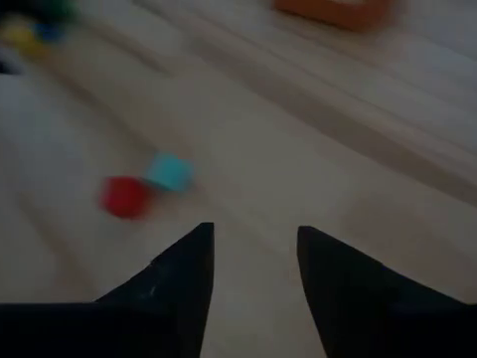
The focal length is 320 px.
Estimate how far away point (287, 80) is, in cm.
33.3
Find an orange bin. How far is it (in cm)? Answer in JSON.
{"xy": [355, 15], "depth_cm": 31.9}
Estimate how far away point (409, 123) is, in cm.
28.4
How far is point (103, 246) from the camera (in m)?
0.301
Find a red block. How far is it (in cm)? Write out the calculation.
Position in the image: (127, 192)
Edge pixels: (102, 192), (148, 201)
Apparent size = √((148 − 102)² + (201 − 192)²) = 47 px
Real size ≈ 4.1 cm
Depth = focal length × real size ÷ apparent size = 320 × 4.1 ÷ 47 = 27.9 cm
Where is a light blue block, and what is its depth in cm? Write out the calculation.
Position in the image: (169, 174)
Edge pixels: (152, 164), (189, 181)
Apparent size = √((189 − 152)² + (181 − 164)²) = 41 px
Real size ≈ 3.8 cm
Depth = focal length × real size ÷ apparent size = 320 × 3.8 ÷ 41 = 29.7 cm
